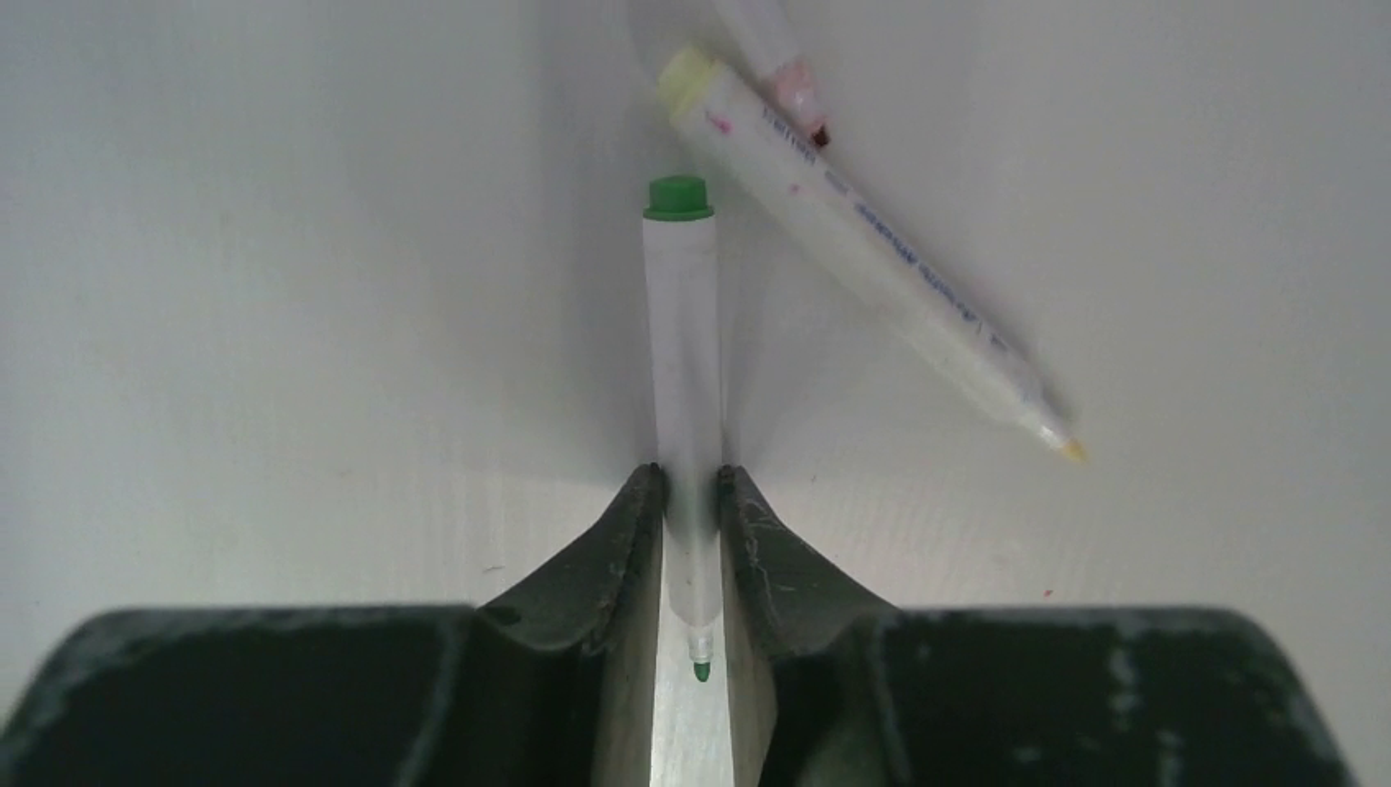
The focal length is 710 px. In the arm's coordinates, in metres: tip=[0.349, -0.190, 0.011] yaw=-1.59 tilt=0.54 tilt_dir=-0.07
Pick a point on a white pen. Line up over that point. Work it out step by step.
White pen: pixel (732, 127)
Going straight down, the gripper lands at: (691, 479)
Offset right in the picture ≈ 0.007 m
Offset up in the picture ≈ 0.069 m
Picture right, in the arm's axes = (cos(yaw), sin(yaw)) = (cos(-1.59), sin(-1.59)) = (-0.019, -1.000)
Picture up, in the arm's axes = (-sin(yaw), cos(yaw)) = (1.000, -0.019)
Move = offset right × picture right + offset up × picture up = 0.007 × (-0.019, -1.000) + 0.069 × (1.000, -0.019) = (0.069, -0.008) m
Target = tip + move = (0.349, -0.190) + (0.069, -0.008) = (0.418, -0.198) m
Distance to move = √(0.069² + (-0.008)²) = 0.069 m
Lined up to begin with (within 0.02 m)? 0.069 ≥ 0.02, so no
